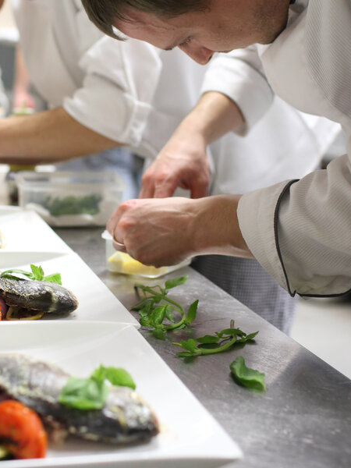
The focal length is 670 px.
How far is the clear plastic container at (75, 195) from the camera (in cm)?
160.5
